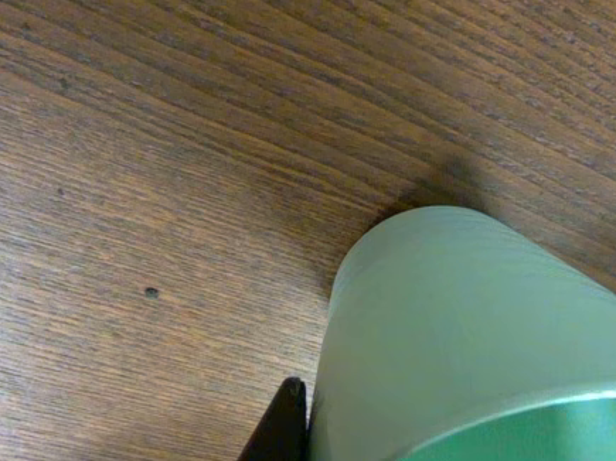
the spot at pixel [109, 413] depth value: 5.8 inches
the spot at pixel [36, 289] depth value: 5.1 inches
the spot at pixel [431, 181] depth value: 5.0 inches
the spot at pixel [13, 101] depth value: 4.4 inches
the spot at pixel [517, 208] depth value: 5.3 inches
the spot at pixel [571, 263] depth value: 5.6 inches
